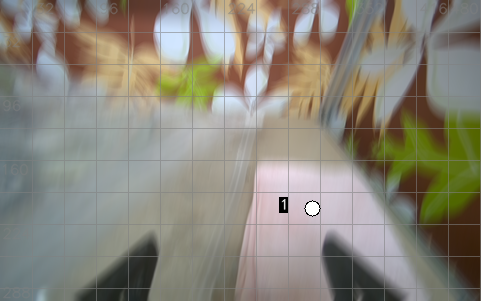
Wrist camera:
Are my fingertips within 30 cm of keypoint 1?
Yes.
